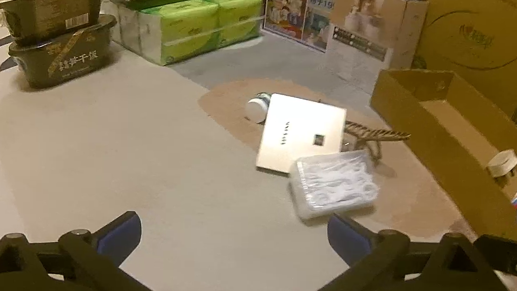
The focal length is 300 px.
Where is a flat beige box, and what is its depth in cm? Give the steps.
Position in the image: (304, 132)
Edges: (264, 129), (341, 146)
Size in pixels = sqrt((341 - 264)**2 + (146 - 129)**2) = 79 px
Actual size ~ 8.8 cm
Depth = focal length * actual size / size in pixels = 300 * 8.8 / 79 = 33.4 cm
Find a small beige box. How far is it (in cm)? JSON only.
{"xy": [376, 23], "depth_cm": 42.2}
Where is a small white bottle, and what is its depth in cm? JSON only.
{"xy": [258, 107], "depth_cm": 38.4}
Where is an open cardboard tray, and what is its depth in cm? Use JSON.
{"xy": [445, 136], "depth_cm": 30.2}
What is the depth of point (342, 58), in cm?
50.4
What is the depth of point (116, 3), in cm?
51.7
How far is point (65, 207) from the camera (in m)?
0.266
